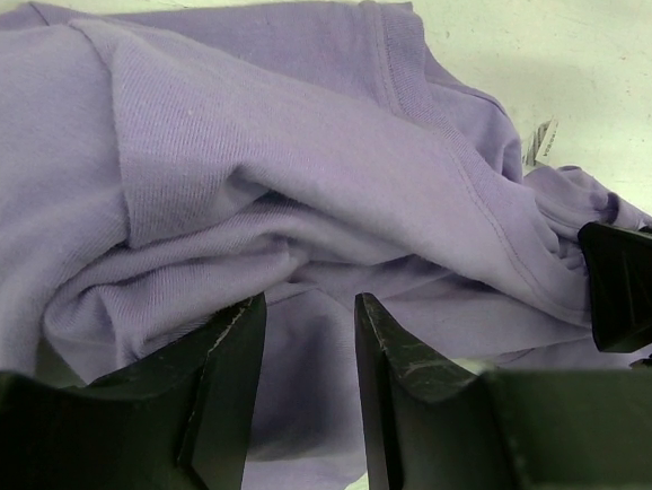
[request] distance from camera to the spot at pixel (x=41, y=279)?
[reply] 9.5 cm
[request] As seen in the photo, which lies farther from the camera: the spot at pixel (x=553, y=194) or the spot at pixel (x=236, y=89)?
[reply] The spot at pixel (x=553, y=194)
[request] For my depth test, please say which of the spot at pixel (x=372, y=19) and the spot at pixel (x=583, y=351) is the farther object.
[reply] The spot at pixel (x=583, y=351)
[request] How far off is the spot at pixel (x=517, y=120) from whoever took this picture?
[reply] 25.7 cm
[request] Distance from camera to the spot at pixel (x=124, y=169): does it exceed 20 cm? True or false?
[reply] False
